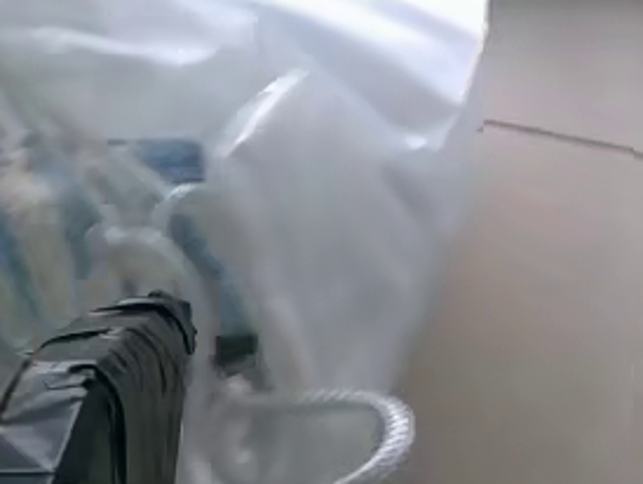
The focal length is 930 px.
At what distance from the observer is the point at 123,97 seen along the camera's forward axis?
0.138 meters

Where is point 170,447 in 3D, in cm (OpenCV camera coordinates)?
(-1.5, 2.0, 9.0)

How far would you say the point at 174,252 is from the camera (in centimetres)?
12.6

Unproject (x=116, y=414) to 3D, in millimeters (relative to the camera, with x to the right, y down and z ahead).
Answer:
(-16, 14, 73)

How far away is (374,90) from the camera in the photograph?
157mm

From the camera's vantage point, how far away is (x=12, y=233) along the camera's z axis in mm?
138

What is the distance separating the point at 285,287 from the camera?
130 millimetres

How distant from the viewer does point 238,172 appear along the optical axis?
124 millimetres

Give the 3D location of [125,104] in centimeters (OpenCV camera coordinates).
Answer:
(-2.9, -2.0, 13.8)

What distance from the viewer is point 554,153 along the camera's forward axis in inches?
10.35

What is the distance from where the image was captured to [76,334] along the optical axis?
0.270 feet

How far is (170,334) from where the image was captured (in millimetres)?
93
